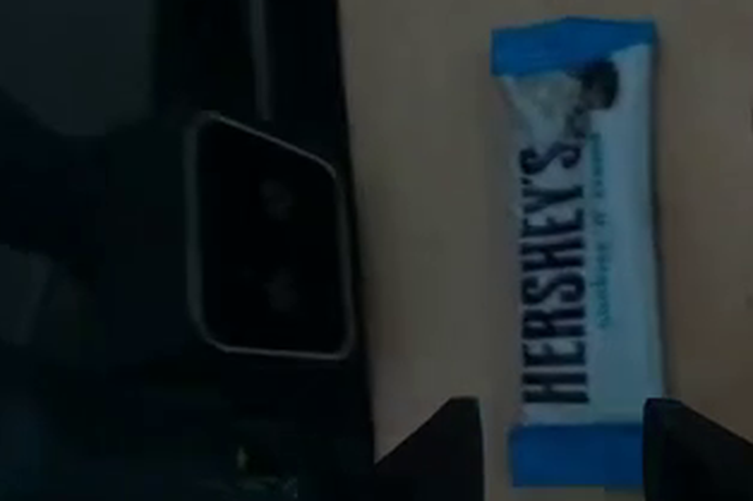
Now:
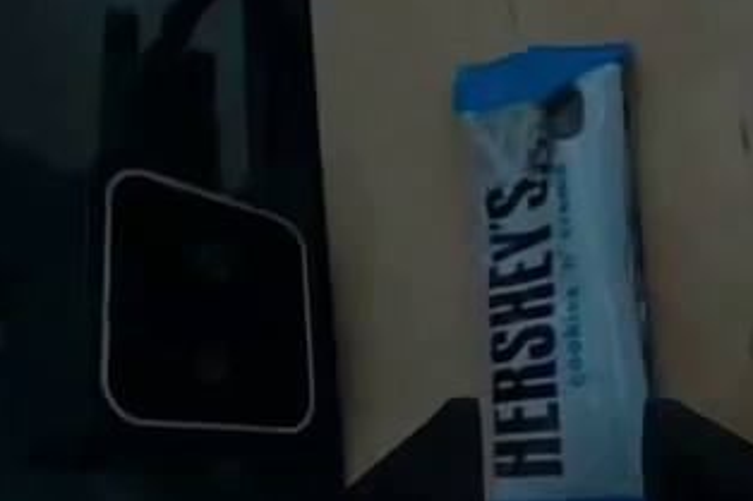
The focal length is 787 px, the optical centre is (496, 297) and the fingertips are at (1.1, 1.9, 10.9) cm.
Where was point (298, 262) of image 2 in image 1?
[337, 207]
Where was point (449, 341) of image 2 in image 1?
[477, 286]
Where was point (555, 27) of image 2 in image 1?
[587, 2]
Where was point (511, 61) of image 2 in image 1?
[547, 29]
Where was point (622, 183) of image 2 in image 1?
[646, 156]
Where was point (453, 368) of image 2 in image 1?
[481, 315]
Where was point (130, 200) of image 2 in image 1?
[206, 146]
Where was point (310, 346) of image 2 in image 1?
[348, 286]
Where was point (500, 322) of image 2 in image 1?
[531, 268]
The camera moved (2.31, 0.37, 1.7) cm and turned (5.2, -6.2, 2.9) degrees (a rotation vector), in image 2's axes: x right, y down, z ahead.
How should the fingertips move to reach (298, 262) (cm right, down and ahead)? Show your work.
Match in image 1: (337, 207)
Lens distortion: small
Corrected for the turn = (337, 207) rotated by (-5.2, 6.2, -2.9) degrees = (422, 286)
Parallax in x = 422 - 298 = 124 px
Pixels from centre = 422 - 496 = -74 px
Depth = (focal length * move right - pixels from centre * move ahead) / parallax = (787 * 2.31 - (-74) * 1.7) / 124 = (1817.97 - (-125.8)) / 124 = 1943.77 / 124 = 15.7 cm
Right of the camera = (x - centre x) * depth / focal length = (298 - 496) * 15.7 / 787 = -3.9 cm
Down from the camera = (y - centre y) * depth / focal length = (262 - 297) * 15.7 / 787 = -0.7 cm
Offset = (right, down, depth) - fingertips = (-3.9, -0.7, 15.7) - (1.1, 1.9, 10.9) = (-5.0, -2.6, 4.8) cm
Is that point where the fingertips would close? no
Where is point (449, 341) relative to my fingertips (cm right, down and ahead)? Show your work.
Match in image 1: (477, 286)
Lens distortion: small
Corrected for the turn = (477, 286) rotated by (-5.2, 6.2, -2.9) degrees = (564, 356)
Parallax in x = 564 - 449 = 115 px
Pixels from centre = 564 - 496 = 68 px
Depth = (focal length * move right - pixels from centre * move ahead) / parallax = (787 * 2.31 - 68 * 1.7) / 115 = (1817.97 - 115.6) / 115 = 1702.37 / 115 = 14.8 cm
Right of the camera = (x - centre x) * depth / focal length = (449 - 496) * 14.8 / 787 = -0.9 cm
Down from the camera = (y - centre y) * depth / focal length = (341 - 297) * 14.8 / 787 = 0.8 cm
Offset = (right, down, depth) - fingertips = (-0.9, 0.8, 14.8) - (1.1, 1.9, 10.9) = (-2.0, -1.1, 3.9) cm
Is that point where the fingertips would close? no
